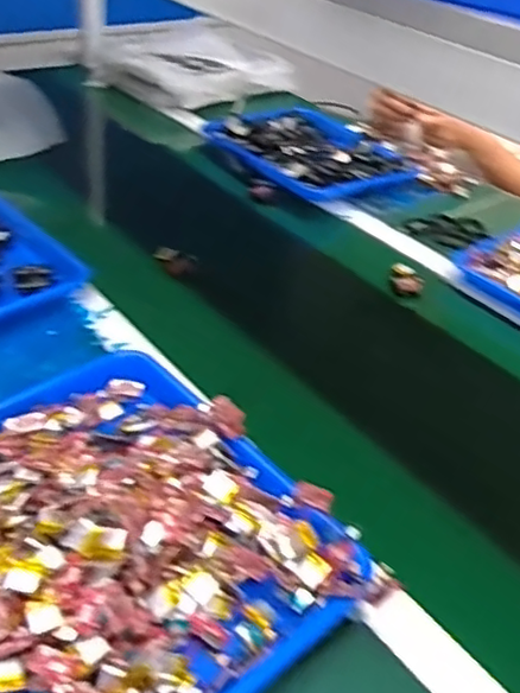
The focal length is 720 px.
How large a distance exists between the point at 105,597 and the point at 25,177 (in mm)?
867

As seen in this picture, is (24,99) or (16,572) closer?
(16,572)

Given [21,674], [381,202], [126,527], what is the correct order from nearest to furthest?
[21,674] → [126,527] → [381,202]

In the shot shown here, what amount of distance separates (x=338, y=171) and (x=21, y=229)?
1.531 feet

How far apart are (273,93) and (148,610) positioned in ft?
3.55

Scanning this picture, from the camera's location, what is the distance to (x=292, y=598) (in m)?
0.55

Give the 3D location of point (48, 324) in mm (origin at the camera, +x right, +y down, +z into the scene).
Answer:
(-224, -27, 791)

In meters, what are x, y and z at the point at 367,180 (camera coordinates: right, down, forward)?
(0.163, -0.251, 1.058)

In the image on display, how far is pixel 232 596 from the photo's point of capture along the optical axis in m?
0.54

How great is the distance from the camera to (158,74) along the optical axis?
130.7 cm

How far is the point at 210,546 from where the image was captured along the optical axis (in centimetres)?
55.2

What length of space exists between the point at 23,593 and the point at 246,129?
2.932ft

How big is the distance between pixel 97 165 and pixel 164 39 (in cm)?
32.0

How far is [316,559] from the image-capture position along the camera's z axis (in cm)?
55.1

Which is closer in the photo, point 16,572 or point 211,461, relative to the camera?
point 16,572

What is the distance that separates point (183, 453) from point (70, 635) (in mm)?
178

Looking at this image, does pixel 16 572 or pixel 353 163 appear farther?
pixel 353 163

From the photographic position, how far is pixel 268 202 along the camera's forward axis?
3.454 ft

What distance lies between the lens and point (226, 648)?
0.52 metres

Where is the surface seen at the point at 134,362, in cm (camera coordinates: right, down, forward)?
(-12.0, 1.2, 71.9)

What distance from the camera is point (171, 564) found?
54.1 cm

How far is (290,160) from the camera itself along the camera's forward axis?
110.6cm

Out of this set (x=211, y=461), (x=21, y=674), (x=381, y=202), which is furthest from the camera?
(x=381, y=202)
